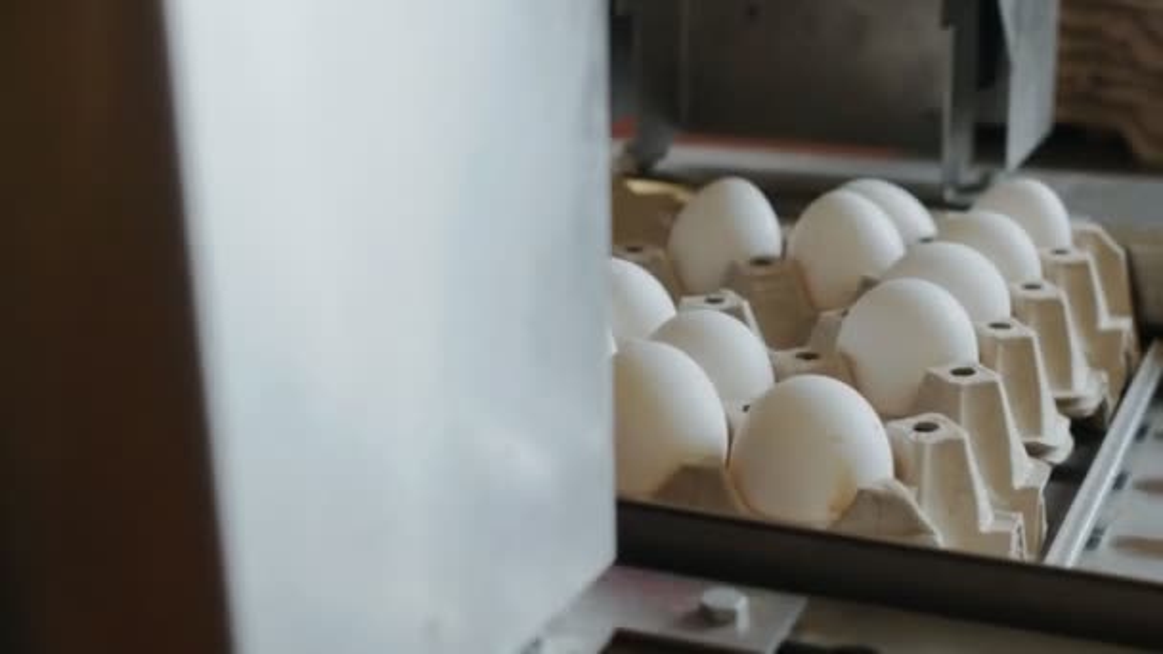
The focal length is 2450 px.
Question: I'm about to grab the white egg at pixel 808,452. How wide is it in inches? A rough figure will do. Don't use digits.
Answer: two inches

